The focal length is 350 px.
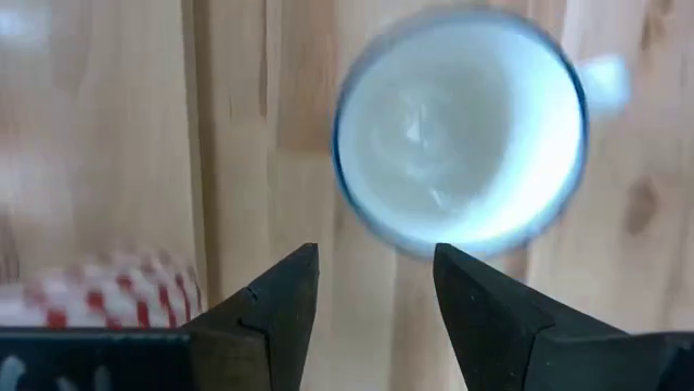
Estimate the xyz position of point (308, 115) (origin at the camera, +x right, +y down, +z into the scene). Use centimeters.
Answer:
(-2.6, -5.2, 22.2)

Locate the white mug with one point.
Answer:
(461, 129)

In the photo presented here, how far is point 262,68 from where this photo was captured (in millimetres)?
218

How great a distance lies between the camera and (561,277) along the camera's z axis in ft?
0.763

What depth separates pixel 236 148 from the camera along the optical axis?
9.03 inches

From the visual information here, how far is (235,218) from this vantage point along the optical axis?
0.786 ft

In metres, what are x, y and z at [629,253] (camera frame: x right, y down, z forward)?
(0.182, 0.036, 0.226)

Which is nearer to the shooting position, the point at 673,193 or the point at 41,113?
the point at 41,113

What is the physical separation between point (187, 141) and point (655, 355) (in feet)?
0.640

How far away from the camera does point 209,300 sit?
25.3cm

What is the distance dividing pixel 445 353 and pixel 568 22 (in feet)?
0.741

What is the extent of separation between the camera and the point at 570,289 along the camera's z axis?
9.20 inches

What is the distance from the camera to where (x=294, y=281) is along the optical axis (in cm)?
7.8

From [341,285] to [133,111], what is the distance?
0.163 meters

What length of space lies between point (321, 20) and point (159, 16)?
88 millimetres

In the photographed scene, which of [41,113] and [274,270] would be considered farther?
[41,113]

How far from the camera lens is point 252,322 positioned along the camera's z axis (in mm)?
61

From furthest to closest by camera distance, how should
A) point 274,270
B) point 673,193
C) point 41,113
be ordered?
point 673,193 → point 41,113 → point 274,270
